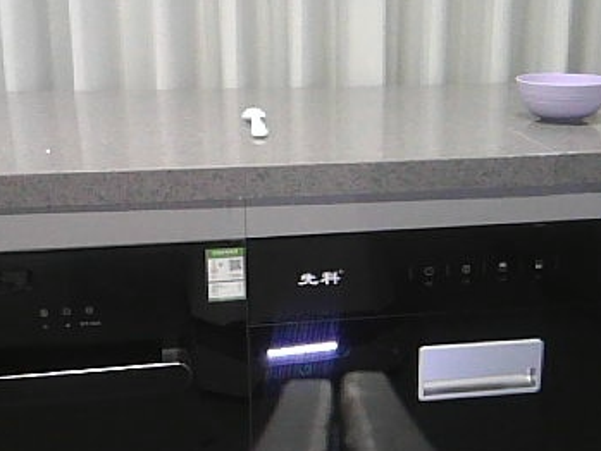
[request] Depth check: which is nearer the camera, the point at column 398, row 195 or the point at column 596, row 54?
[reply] point at column 398, row 195
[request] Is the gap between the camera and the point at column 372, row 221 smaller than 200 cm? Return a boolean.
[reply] True
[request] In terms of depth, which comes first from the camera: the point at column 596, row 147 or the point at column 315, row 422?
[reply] point at column 315, row 422
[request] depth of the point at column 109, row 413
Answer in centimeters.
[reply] 101.2
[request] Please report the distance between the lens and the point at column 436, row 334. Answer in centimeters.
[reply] 105.1
